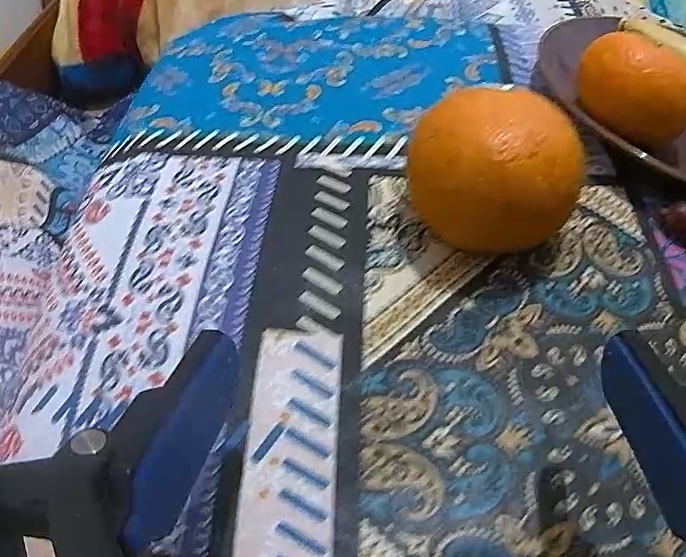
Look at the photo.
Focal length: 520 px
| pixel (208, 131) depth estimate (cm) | 23.8 |
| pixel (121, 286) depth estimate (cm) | 18.1 |
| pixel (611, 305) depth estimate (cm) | 17.2 |
